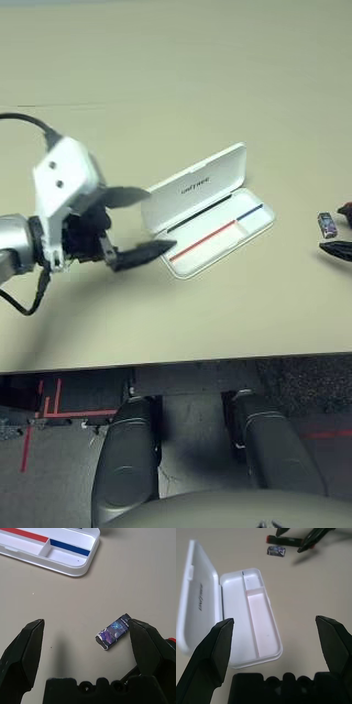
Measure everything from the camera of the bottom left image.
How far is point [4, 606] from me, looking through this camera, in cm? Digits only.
15.9
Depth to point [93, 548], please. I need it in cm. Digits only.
19.3
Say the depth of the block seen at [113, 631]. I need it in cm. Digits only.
15.0
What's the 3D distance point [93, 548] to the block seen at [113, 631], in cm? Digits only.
11.6
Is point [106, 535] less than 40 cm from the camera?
yes
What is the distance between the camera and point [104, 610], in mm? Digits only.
172
